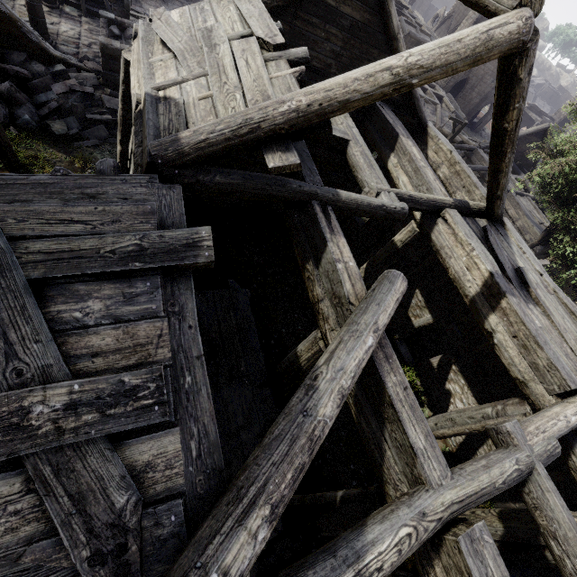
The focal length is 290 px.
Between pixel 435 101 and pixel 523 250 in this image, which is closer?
pixel 523 250

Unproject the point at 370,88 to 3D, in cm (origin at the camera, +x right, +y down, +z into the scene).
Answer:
(107, -258, 372)

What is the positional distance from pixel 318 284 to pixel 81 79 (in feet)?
44.0

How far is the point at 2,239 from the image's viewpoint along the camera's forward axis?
2.74m

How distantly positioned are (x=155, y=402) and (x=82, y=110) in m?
13.1

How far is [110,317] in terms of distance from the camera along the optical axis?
271 cm

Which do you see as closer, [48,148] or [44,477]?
[44,477]

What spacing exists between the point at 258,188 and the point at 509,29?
3780mm

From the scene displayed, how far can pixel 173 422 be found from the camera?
7.91 ft

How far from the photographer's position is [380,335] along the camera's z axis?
3562 millimetres

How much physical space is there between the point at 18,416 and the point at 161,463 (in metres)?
1.07

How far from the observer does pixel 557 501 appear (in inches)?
141

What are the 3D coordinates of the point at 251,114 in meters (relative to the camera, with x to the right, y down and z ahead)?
(-0.47, -2.25, 3.71)

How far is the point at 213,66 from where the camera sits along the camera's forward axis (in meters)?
4.62

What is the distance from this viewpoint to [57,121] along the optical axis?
10.3 m

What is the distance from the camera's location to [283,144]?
3998 mm

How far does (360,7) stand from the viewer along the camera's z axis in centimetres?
698

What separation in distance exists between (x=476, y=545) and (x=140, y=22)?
9646 mm

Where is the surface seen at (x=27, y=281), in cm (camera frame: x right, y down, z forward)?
(-243, -6, 269)

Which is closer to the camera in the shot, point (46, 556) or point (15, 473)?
point (46, 556)

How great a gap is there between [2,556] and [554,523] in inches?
215

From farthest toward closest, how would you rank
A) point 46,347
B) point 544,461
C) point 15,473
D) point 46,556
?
point 544,461, point 46,347, point 15,473, point 46,556

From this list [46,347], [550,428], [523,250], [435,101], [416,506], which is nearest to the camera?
[46,347]
